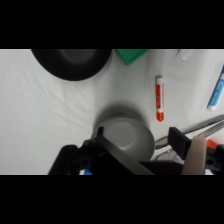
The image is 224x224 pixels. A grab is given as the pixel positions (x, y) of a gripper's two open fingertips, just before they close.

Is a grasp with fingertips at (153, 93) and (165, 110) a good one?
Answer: No

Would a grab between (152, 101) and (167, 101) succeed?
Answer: Yes

